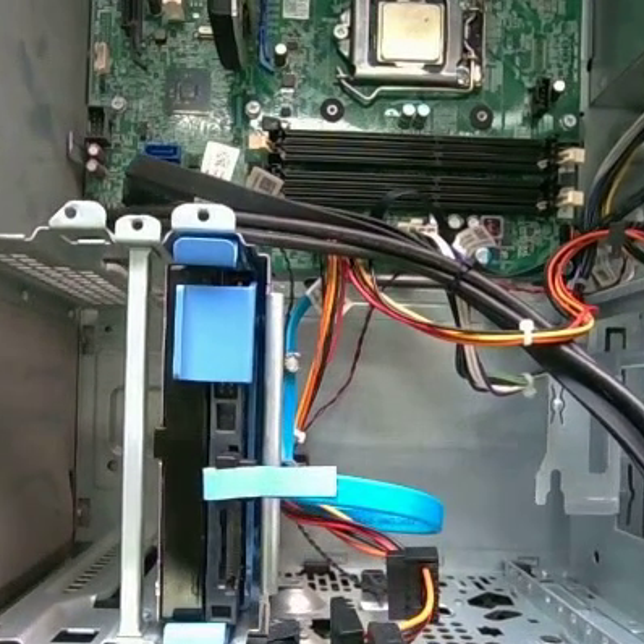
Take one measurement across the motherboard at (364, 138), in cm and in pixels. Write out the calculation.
Physical size ≈ 24.1 cm
Opposite edges: (86, 138), (576, 138)
Size in the image = 576 − 86 = 490 px
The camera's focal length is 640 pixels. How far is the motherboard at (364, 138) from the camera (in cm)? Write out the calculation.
Distance = focal length × physical size ÷ size in the image = 640 × 24.1 ÷ 490 = 31.5 cm
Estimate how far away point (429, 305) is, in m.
0.333
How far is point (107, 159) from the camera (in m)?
0.314
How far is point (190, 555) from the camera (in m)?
0.179
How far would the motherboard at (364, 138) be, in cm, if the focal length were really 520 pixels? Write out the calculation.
Distance = focal length × physical size ÷ size in the image = 520 × 24.1 ÷ 490 = 25.6 cm
